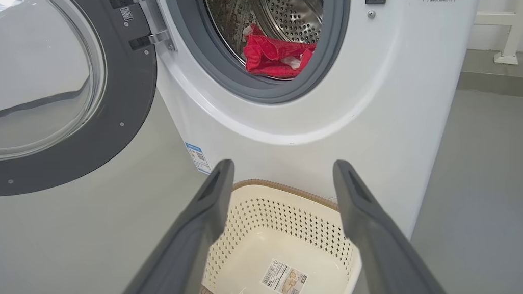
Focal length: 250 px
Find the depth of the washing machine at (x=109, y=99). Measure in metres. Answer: Approx. 0.437m
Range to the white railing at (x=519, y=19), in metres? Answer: Approx. 0.702m
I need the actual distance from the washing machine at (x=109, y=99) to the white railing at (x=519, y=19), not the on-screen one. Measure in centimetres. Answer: Approx. 108.2cm
